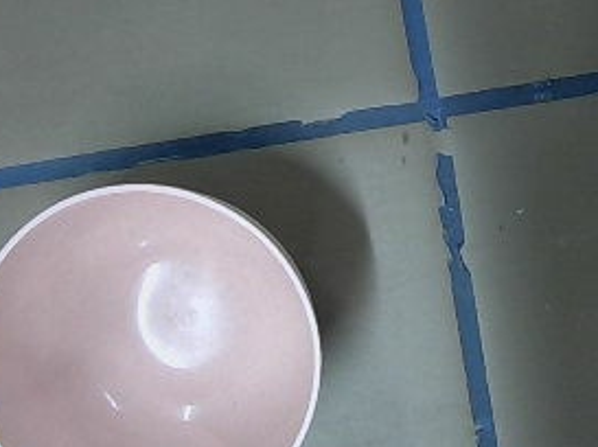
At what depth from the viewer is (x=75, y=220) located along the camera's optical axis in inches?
17.88

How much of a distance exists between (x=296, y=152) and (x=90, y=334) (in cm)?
12.9

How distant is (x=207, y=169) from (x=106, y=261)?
62 mm

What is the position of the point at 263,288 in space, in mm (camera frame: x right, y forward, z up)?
(-16, 481, -29)

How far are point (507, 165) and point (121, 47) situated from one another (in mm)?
191

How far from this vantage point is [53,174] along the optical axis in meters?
0.507

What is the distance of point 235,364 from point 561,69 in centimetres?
20.8

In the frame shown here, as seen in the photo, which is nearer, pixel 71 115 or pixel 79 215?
pixel 79 215

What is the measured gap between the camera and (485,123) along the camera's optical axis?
1.538 ft

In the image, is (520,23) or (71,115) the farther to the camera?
(71,115)

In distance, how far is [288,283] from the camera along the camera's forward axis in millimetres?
471

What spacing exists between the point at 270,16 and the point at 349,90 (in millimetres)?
51

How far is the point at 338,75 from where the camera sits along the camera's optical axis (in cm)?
47.6

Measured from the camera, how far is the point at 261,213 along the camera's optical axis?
0.494 metres

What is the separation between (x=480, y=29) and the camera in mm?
461

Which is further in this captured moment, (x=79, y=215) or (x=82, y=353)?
(x=82, y=353)

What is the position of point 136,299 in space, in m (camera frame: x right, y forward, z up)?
(-0.075, 0.500, -0.035)

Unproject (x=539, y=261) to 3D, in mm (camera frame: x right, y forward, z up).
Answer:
(114, 476, -19)

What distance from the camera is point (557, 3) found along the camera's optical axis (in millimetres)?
453

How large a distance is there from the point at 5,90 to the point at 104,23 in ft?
0.192

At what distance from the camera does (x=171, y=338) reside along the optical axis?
50.2 cm
